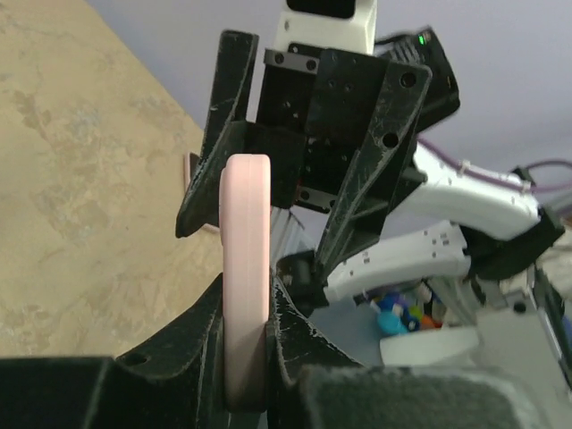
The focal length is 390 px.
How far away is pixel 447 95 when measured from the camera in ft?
0.939

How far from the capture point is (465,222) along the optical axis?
439 mm

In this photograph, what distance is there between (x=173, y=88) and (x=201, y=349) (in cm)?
76.2

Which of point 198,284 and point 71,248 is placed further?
point 198,284

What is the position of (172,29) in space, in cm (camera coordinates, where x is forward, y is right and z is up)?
(70.1, -21.1, 34.1)

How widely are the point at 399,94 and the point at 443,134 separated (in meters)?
0.564

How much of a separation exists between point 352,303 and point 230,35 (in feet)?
2.515

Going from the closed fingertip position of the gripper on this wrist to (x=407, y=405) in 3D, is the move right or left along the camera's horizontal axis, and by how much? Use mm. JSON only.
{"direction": "right", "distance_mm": 24}

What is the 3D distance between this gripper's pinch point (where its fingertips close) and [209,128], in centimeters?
9.6

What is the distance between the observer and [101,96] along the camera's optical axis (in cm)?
59.4

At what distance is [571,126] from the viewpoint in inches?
26.04

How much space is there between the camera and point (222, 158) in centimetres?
20.6

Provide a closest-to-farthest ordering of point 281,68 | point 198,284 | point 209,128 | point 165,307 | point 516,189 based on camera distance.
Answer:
point 209,128 < point 281,68 < point 516,189 < point 165,307 < point 198,284

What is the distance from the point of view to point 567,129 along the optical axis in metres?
0.665

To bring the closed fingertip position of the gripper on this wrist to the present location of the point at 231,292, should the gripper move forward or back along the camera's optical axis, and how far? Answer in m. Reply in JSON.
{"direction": "back", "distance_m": 0.051}

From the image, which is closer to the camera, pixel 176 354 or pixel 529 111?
pixel 176 354

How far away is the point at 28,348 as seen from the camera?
1.174 ft

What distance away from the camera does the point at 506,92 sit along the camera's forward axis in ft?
2.144

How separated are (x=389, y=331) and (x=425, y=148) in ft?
2.062

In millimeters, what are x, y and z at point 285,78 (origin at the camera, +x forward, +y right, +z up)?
(234, -1, 83)

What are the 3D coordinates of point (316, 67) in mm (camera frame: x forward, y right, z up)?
(225, 18, 86)

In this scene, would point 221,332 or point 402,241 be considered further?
point 402,241

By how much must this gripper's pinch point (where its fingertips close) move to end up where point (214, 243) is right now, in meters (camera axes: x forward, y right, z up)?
(0.490, -0.107, -0.023)

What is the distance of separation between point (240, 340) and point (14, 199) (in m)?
0.435

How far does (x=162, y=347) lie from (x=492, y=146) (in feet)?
2.479

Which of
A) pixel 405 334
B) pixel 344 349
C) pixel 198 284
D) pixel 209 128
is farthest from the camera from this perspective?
pixel 405 334

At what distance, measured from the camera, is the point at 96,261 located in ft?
1.496
